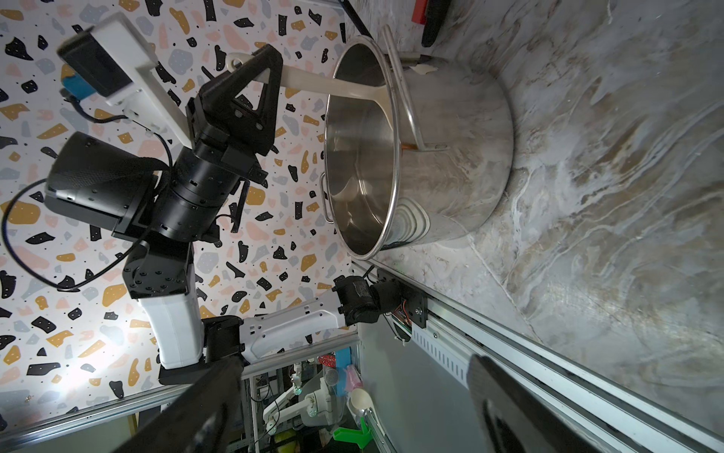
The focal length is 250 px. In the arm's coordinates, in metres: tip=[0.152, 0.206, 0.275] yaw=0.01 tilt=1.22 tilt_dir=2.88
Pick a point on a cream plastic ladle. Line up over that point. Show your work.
Cream plastic ladle: at (298, 79)
Spot straight below the gripper: (693, 272)
Gap right in the picture ≈ -0.198 m
Gap up in the picture ≈ 0.147 m
Picture right, in the arm's axes = (cos(yaw), sin(yaw)) = (cos(0.01), sin(0.01)) = (1.000, 0.010)
Picture up, in the arm's axes = (-sin(yaw), cos(yaw)) = (-0.010, 1.000)
Move = gap right · picture right + gap up · picture up = -0.198 · (1.000, 0.010) + 0.147 · (-0.010, 1.000) = (-0.199, 0.145) m
Goal = tip + move = (0.152, 0.206) + (-0.199, 0.145) = (-0.047, 0.351) m
Length of the move = √((-0.199)² + 0.145²) = 0.246 m
Lined up already (within 0.02 m)? 0.246 ≥ 0.02, so no
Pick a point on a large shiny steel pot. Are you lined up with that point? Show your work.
Large shiny steel pot: at (416, 178)
Spot straight below the gripper: (693, 272)
Gap right in the picture ≈ -0.141 m
Gap up in the picture ≈ 0.059 m
Picture right, in the arm's axes = (cos(yaw), sin(yaw)) = (cos(0.01), sin(0.01)) = (1.000, 0.010)
Picture up, in the arm's axes = (-sin(yaw), cos(yaw)) = (-0.010, 1.000)
Move = gap right · picture right + gap up · picture up = -0.141 · (1.000, 0.010) + 0.059 · (-0.010, 1.000) = (-0.142, 0.058) m
Goal = tip + move = (0.152, 0.206) + (-0.142, 0.058) = (0.010, 0.264) m
Length of the move = √((-0.142)² + 0.058²) = 0.153 m
Lined up (within 0.02 m)? 0.153 ≥ 0.02, so no
